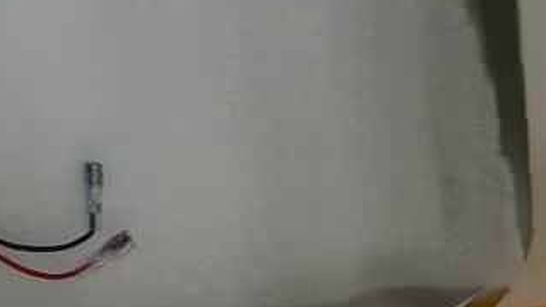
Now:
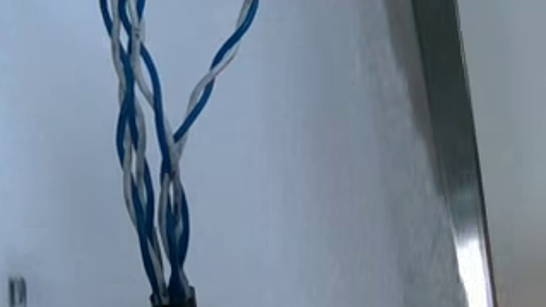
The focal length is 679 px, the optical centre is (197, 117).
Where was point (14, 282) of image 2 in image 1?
[91, 165]
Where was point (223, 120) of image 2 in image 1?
[290, 15]
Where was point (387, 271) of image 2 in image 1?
[428, 160]
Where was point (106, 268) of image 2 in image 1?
[177, 154]
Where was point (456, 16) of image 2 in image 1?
out of view
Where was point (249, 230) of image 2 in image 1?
[308, 120]
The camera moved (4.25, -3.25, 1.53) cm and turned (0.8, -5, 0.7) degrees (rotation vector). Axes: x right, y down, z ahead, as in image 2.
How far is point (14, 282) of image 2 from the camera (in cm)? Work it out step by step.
In image 1: (91, 165)
Lens distortion: small
Corrected for the turn = (91, 165) rotated by (-0.8, 5, -0.7) degrees = (152, 175)
Parallax in x = 152 - 14 = 138 px
Pixels from centre = 152 - 197 = -45 px
Depth = (focal length · move right - pixels from centre · move ahead) / parallax = (679 · 4.25 - (-45) · 1.53) / 138 = (2885.75 - (-68.85)) / 138 = 2954.6 / 138 = 21.4 cm
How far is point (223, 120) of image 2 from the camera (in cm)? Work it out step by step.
In image 1: (290, 15)
Lens distortion: small
Corrected for the turn = (290, 15) rotated by (-0.8, 5, -0.7) degrees = (350, 22)
Parallax in x = 350 - 223 = 127 px
Pixels from centre = 350 - 197 = 153 px
Depth = (focal length · move right - pixels from centre · move ahead) / parallax = (679 · 4.25 - 153 · 1.53) / 127 = (2885.75 - 234.09) / 127 = 2651.66 / 127 = 20.9 cm
